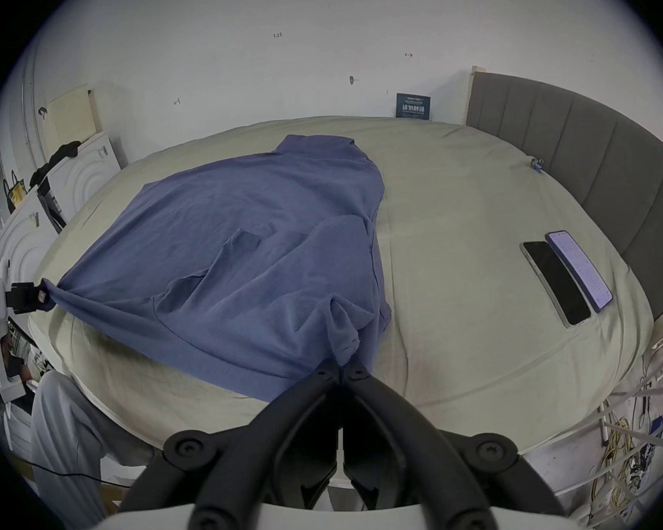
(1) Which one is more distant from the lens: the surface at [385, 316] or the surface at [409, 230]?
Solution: surface at [409, 230]
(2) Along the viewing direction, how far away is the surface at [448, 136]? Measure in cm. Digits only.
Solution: 54.3
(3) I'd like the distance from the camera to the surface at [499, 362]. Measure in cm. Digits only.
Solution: 14.7
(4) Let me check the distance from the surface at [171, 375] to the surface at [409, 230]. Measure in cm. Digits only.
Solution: 32.2
